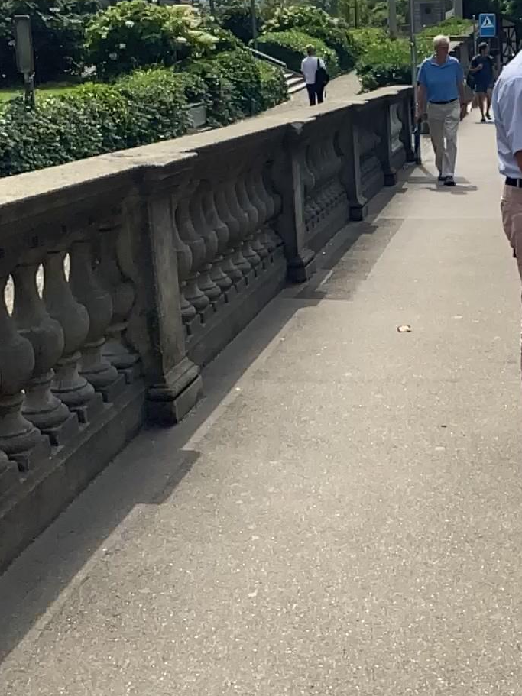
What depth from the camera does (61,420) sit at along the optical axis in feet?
13.8

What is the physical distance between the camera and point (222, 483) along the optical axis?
13.6ft

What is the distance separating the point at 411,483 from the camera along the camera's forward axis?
4.07m

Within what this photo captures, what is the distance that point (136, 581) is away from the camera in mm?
3445

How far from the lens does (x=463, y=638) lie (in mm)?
3054

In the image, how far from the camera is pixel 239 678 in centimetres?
291

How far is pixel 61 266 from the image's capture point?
4.23m

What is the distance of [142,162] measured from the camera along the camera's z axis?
467 cm

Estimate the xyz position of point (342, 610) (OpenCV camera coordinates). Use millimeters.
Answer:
(215, 680, 3230)

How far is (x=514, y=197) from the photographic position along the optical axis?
4.28m
